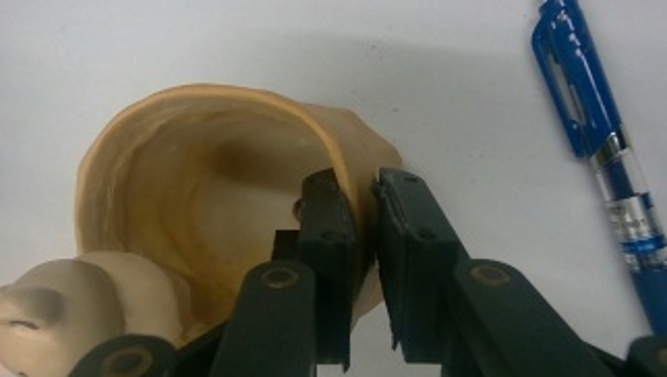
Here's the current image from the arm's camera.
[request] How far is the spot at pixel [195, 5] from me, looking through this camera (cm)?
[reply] 18.8 cm
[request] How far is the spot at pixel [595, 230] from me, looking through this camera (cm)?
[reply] 14.4 cm
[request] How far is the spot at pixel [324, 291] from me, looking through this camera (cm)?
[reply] 7.7 cm
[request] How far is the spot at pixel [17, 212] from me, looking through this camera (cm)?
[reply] 22.9 cm
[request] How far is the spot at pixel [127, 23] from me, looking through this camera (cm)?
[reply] 20.0 cm
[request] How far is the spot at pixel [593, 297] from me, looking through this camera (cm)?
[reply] 14.5 cm
